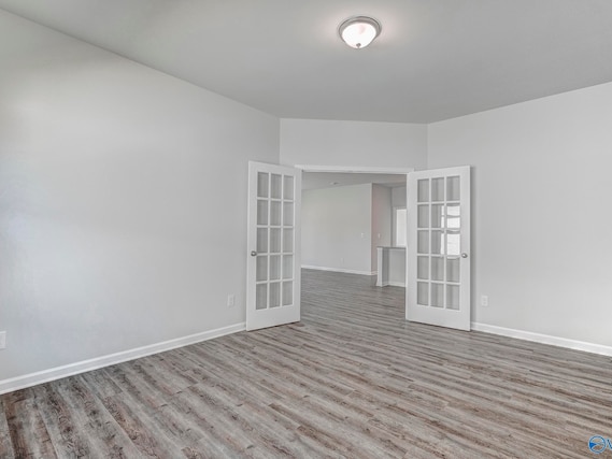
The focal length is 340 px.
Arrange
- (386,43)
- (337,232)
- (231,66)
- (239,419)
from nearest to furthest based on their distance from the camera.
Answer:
(239,419)
(386,43)
(231,66)
(337,232)

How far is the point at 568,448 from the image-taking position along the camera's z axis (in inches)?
72.5

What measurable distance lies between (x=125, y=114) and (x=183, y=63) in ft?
2.30

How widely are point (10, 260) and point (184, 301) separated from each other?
1450 millimetres

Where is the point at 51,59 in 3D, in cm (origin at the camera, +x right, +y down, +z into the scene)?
(-198, -132, 263)

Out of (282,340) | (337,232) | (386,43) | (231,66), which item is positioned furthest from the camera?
(337,232)

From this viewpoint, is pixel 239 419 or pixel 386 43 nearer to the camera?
pixel 239 419

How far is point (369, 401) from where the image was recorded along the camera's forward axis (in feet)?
7.74

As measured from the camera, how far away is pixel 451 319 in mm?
4179

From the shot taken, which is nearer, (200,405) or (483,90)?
(200,405)

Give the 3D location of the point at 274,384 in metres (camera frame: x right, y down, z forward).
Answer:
(-0.24, 1.21, 2.62)

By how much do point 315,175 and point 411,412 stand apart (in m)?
6.14

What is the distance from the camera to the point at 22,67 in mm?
2497

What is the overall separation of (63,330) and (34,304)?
0.30m

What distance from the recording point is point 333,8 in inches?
88.0

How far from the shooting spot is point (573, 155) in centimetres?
350

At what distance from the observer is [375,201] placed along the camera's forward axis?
918 centimetres

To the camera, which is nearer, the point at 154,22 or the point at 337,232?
the point at 154,22

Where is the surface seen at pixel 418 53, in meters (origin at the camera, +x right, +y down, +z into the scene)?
(0.94, -1.47, 2.78)

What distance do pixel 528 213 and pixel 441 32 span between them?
7.78 feet

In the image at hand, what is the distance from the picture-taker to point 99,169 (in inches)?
114

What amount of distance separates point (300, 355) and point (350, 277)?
5391 millimetres

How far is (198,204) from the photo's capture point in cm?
359
